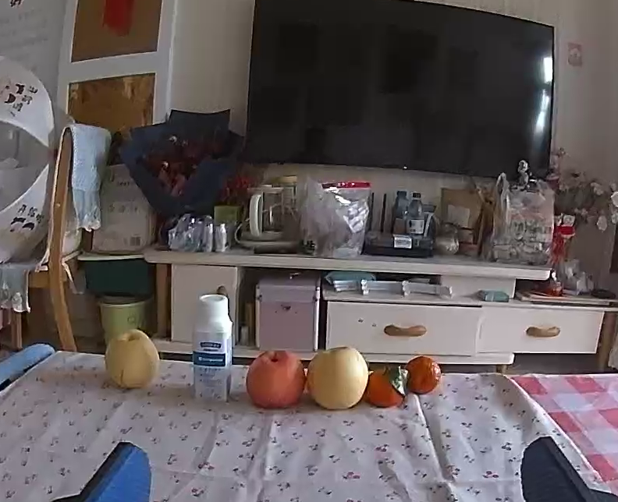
Next, the distance between the surface at <339, 265> and the surface at <516, 247>. I need it in m.
About 0.65 m.
Compute the depth of the surface at <292, 294> in camera coordinates. I need it in m.
About 1.62 m.
How far is the surface at <463, 489> to the surface at <32, 132> in m?
About 1.54 m.
Work out how far the surface at <339, 265> is from the camera's viewpoint. I need it in m.
About 1.62 m.
Does the surface at <273, 424> sit beyond the 0.2 m mark from the camera?
Yes.
Say the depth of the surface at <246, 473>. I need it in m.
About 0.45 m.
